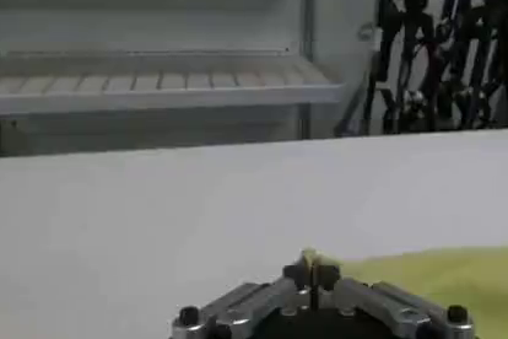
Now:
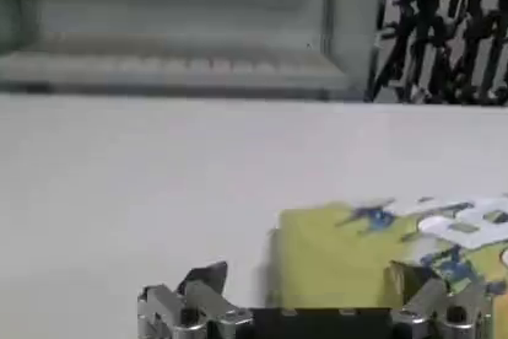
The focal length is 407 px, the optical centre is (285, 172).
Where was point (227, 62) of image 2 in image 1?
[205, 76]
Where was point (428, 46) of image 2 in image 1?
[418, 46]
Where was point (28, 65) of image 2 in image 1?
out of view
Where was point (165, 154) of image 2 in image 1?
[173, 255]
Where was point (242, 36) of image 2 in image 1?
[213, 42]
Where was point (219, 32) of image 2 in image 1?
[186, 39]
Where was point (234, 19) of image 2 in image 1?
[204, 23]
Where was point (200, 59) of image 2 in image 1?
[173, 75]
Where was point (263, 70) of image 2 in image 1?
[244, 84]
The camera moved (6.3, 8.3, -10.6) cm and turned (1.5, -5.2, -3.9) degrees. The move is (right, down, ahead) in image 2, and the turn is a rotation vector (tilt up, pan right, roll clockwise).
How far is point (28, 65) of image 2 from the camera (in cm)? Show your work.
In image 1: out of view, so can't triangulate
Depth by eye ≈ 95.7 cm
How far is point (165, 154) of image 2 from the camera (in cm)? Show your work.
In image 1: (173, 255)
Lens distortion: small
With the camera's turn undone = (173, 255) rotated by (-1.5, 5.2, 3.9) degrees = (206, 258)
Disparity in y = 258 - 154 = 104 px
Pixels from centre = 258 - 172 = 86 px
Depth = (focal length × move down - pixels from centre × move ahead) / disparity = (407 × 8.3 - 86 × (-10.6)) / 104 = (3378.1 - (-911.6)) / 104 = 4289.7 / 104 = 41.2 cm
